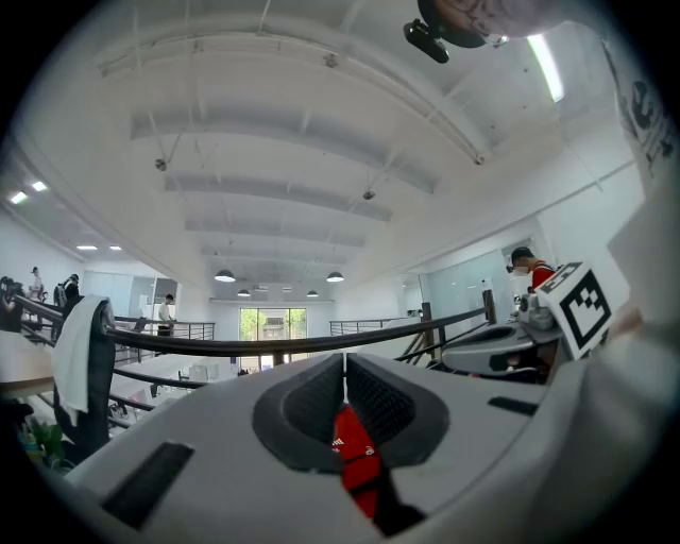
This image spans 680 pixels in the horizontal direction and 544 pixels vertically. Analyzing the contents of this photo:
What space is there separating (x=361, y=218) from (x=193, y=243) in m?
5.372

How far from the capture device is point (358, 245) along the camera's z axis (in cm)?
546.8

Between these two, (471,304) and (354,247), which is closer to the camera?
(471,304)

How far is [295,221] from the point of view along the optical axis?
4339 millimetres

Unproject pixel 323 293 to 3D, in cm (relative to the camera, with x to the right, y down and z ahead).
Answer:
(-96.3, 113.4, 804.5)

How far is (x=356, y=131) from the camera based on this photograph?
6.580 ft

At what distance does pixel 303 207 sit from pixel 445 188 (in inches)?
130.28

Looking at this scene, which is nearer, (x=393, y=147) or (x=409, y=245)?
(x=393, y=147)

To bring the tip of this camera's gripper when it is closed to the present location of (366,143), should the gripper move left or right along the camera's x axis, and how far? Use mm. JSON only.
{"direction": "right", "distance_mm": 382}

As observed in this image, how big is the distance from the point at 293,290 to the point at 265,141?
6382mm

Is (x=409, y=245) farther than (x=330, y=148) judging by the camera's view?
Yes

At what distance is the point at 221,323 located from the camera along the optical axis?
6.219 meters

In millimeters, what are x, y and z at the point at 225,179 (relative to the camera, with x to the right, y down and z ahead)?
(-2401, -1909, 2600)

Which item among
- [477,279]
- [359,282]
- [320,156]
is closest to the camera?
[320,156]

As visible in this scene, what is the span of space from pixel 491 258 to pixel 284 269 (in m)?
7.283

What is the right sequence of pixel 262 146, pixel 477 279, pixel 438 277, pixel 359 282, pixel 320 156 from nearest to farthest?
pixel 262 146
pixel 320 156
pixel 477 279
pixel 438 277
pixel 359 282

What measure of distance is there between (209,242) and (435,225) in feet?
21.067

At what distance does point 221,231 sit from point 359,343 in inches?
192.96

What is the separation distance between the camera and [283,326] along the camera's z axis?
7.336 metres

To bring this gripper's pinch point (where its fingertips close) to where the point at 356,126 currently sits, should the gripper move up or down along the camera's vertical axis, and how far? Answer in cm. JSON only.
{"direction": "up", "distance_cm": 224.4}

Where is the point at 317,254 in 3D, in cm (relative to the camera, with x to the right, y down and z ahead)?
(-96.7, -65.3, 604.5)

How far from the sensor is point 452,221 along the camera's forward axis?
9.198ft

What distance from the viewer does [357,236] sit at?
532.4cm

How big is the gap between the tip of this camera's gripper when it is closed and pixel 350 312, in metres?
7.015

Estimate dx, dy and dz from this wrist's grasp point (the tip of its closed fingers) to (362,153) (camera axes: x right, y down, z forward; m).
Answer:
(0.343, -2.098, 2.286)

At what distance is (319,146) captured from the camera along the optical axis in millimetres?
2098

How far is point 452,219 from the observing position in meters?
2.794
